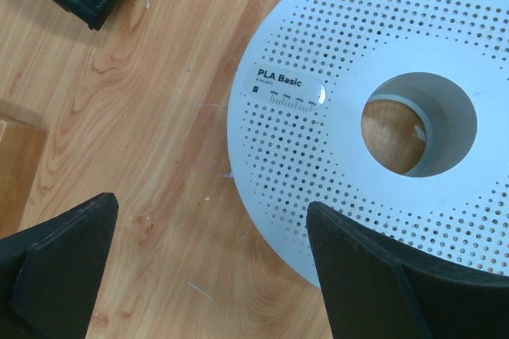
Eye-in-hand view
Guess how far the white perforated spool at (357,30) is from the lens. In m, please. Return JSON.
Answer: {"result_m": 0.177}
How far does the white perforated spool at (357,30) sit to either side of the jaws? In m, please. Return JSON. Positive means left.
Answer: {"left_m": -0.077}
